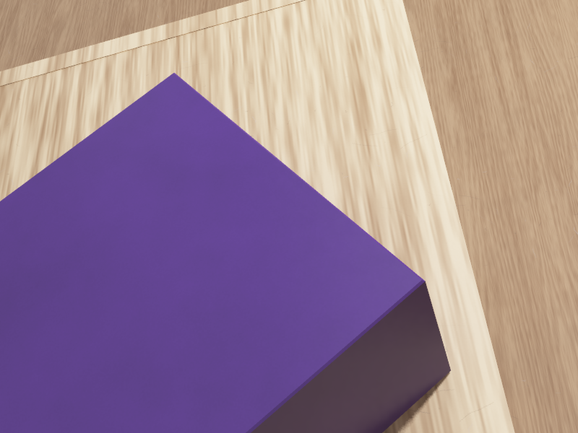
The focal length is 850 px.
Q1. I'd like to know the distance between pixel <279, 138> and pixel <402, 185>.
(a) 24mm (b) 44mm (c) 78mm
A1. c

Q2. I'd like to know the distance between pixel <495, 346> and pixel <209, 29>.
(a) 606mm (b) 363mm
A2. b

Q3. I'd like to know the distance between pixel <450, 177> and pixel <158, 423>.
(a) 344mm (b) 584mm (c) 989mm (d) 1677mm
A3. b

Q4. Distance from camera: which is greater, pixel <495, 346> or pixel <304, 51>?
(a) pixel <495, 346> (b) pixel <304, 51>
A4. a

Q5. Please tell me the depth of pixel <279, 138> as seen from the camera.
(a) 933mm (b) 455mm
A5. b

